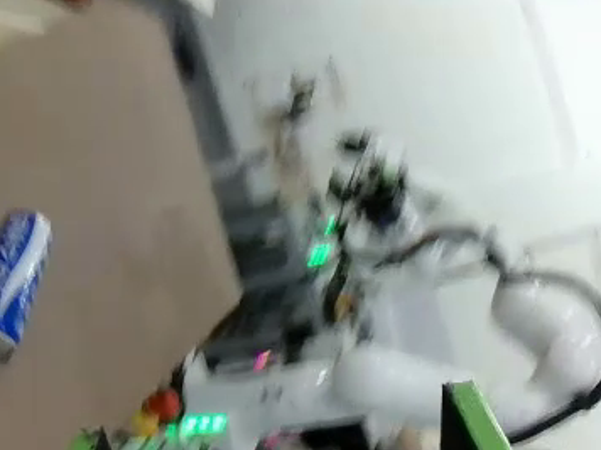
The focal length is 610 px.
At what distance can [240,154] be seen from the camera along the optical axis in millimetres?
4904

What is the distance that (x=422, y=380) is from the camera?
3.060ft

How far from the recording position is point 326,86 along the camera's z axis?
3.169 meters

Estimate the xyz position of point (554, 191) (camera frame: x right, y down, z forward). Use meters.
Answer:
(1.935, -0.257, 4.397)

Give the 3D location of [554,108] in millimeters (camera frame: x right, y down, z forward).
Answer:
(1975, -896, 4426)

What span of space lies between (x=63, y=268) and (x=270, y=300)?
2456mm

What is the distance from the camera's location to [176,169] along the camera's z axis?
1.027 meters

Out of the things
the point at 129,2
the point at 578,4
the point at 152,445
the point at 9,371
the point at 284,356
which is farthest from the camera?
the point at 578,4

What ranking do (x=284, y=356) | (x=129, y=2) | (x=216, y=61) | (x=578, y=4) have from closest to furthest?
(x=129, y=2) → (x=284, y=356) → (x=578, y=4) → (x=216, y=61)

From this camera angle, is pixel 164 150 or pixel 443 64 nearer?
pixel 164 150

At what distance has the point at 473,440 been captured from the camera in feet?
0.390

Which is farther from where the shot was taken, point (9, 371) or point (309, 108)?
point (309, 108)

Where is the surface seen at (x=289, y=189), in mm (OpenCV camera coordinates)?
(-50, -164, 2834)

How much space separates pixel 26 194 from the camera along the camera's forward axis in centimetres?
57.7

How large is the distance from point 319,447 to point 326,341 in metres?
0.798

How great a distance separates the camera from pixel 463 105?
4556mm

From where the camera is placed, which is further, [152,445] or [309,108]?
[309,108]

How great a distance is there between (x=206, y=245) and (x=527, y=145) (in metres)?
3.991

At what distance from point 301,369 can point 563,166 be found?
13.328 ft

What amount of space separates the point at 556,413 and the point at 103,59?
90.9 centimetres

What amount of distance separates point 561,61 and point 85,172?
432.0cm

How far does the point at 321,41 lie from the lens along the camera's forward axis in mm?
4654

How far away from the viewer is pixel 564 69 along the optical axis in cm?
422.9
